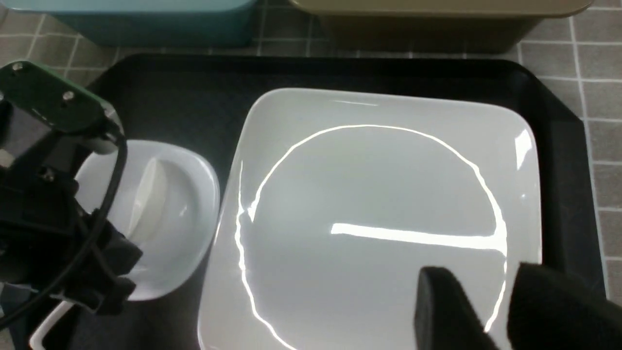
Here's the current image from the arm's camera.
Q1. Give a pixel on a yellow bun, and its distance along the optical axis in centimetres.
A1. I can't tell, because I don't see any yellow bun.

